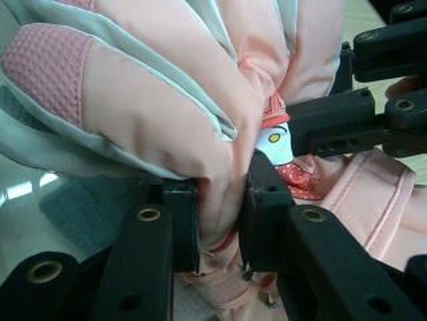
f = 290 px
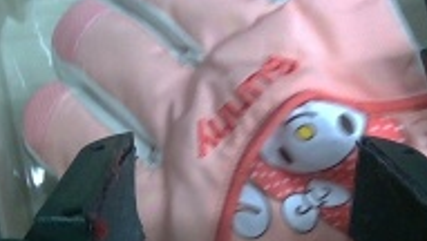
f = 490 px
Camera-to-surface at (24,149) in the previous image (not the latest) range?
0.069m.
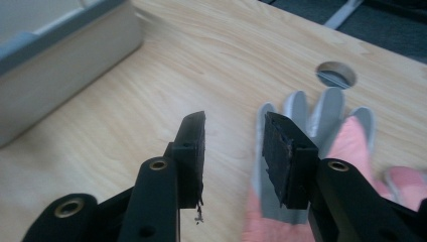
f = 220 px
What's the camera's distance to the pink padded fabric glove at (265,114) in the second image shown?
It's about 0.116m away.
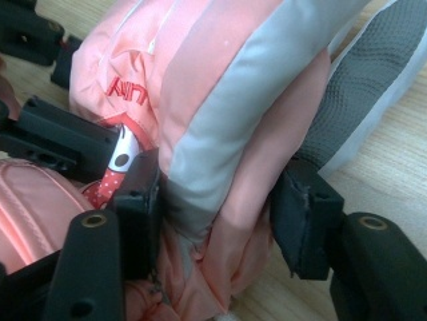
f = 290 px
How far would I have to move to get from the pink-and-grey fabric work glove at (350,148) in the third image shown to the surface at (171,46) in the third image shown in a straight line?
Just about 0.268m.
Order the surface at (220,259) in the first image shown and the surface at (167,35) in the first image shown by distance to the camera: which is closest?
The surface at (167,35) in the first image shown, by the look of it.
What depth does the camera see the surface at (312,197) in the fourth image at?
Around 0.073m.
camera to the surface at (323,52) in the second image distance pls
It's 0.122m away.
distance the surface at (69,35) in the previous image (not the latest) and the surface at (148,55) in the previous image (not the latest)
My estimate is 0.106m.
